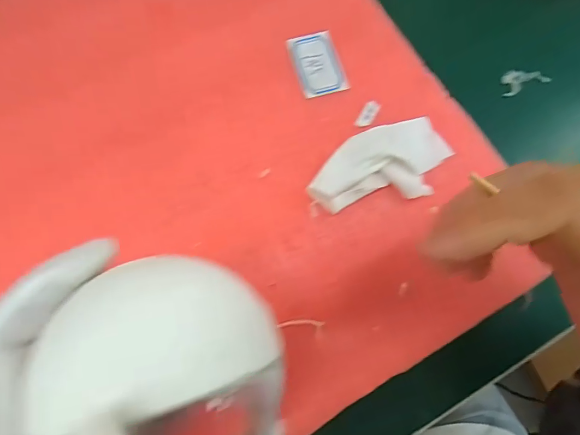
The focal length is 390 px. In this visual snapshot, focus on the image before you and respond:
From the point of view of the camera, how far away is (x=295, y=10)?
0.887 feet

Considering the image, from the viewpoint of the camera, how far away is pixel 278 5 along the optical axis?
0.272 metres

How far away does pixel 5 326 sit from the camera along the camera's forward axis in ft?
0.374

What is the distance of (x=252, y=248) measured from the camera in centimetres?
21.9

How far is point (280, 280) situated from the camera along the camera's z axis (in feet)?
0.698

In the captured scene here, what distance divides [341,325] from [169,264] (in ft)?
0.350

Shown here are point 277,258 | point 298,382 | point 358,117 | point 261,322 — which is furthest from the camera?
point 358,117

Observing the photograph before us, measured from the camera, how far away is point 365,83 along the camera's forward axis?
0.247 meters

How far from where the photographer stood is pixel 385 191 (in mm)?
222

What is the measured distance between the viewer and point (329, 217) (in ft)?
0.723

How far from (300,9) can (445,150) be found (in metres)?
0.141

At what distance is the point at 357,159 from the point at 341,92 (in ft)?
0.176

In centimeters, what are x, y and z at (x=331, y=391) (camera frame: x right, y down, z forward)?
(2.2, 8.9, 19.8)

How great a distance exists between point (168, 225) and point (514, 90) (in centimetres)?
26.1

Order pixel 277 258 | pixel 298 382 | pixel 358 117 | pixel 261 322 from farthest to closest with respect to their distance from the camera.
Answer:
pixel 358 117, pixel 277 258, pixel 298 382, pixel 261 322

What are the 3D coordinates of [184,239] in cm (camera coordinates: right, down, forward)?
(-5.9, 1.2, 21.5)

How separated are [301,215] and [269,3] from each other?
0.527 ft

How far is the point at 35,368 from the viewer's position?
104mm

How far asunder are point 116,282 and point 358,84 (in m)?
0.192

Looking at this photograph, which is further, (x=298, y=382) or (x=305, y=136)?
(x=305, y=136)

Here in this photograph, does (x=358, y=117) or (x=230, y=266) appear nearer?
(x=230, y=266)

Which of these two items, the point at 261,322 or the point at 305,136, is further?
the point at 305,136

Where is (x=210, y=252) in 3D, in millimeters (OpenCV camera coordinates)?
(-44, 20, 215)
